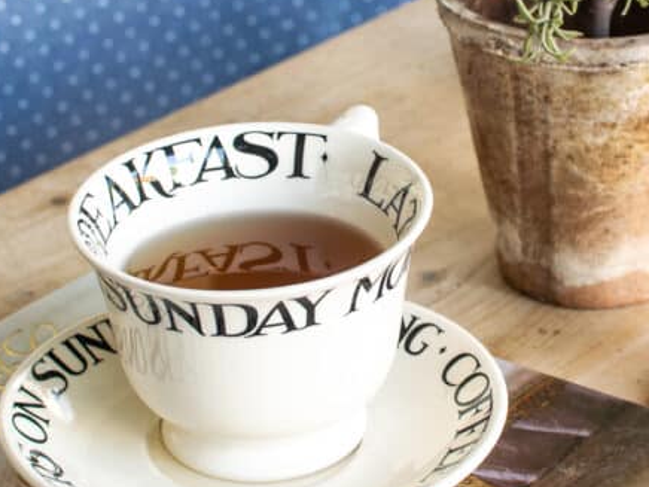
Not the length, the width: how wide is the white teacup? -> around 0.115 m
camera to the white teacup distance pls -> around 0.865 m
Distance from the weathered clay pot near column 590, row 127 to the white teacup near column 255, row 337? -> around 0.217 m
